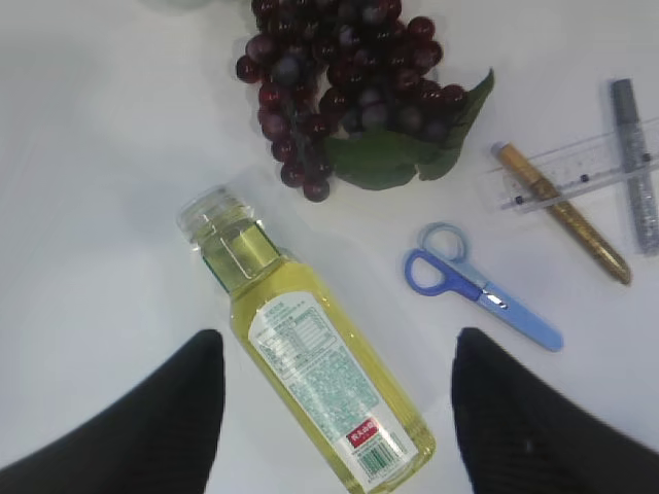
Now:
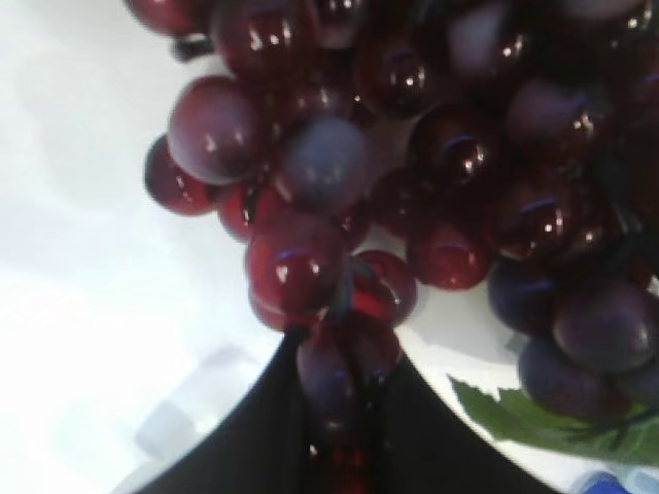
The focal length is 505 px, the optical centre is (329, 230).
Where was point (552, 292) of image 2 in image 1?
[371, 107]
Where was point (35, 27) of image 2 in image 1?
[210, 33]
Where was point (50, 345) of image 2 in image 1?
[180, 153]
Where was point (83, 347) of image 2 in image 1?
[194, 156]
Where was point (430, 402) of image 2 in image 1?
on the gripper
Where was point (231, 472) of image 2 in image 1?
on the gripper
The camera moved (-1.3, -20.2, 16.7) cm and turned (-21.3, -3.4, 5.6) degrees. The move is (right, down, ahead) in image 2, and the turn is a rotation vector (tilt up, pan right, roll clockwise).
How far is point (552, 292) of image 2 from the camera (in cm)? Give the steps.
Match in image 1: (371, 107)
Lens distortion: small
Corrected for the turn = (371, 107) rotated by (21.3, 3.4, -5.6) degrees = (387, -131)
Disparity in y = -131 - 292 = -423 px
Pixels from centre = -131 - 230 = -361 px
Depth = (focal length × move down - pixels from centre × move ahead) / disparity = (505 × (-20.2) - (-361) × 16.7) / (-423) = (-10201 - (-6028.7)) / (-423) = -4172.3 / (-423) = 9.9 cm
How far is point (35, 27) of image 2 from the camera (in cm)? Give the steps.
Match in image 1: (210, 33)
Lens distortion: small
Corrected for the turn = (210, 33) rotated by (21.3, 3.4, -5.6) degrees = (182, -212)
Disparity in y = -212 - 27 = -239 px
Pixels from centre = -212 - 230 = -442 px
Depth = (focal length × move down - pixels from centre × move ahead) / disparity = (505 × (-20.2) - (-442) × 16.7) / (-239) = (-10201 - (-7381.4)) / (-239) = -2819.6 / (-239) = 11.8 cm
